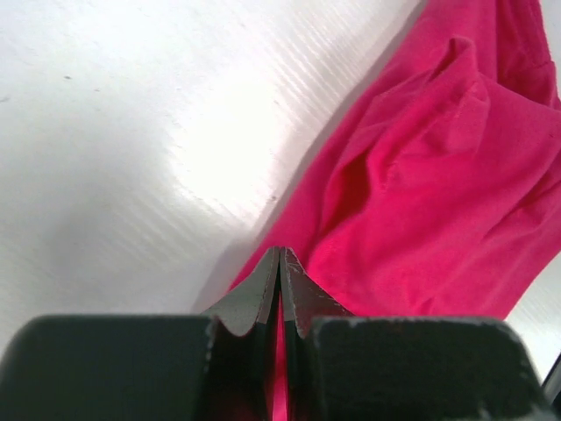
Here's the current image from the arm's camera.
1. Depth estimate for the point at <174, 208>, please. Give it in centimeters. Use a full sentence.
The point at <174, 208> appears at a camera distance of 15.2 centimeters.
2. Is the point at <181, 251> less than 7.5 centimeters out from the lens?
No.
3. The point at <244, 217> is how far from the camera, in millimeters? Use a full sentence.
The estimated depth of the point at <244, 217> from the camera is 163 millimeters.
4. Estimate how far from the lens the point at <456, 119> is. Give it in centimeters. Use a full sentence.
The camera sees the point at <456, 119> at a depth of 16.8 centimeters.
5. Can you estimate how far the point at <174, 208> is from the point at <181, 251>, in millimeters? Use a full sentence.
The distance separating the point at <181, 251> and the point at <174, 208> is roughly 20 millimeters.
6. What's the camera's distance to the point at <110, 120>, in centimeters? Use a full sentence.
The depth of the point at <110, 120> is 14.0 centimeters.
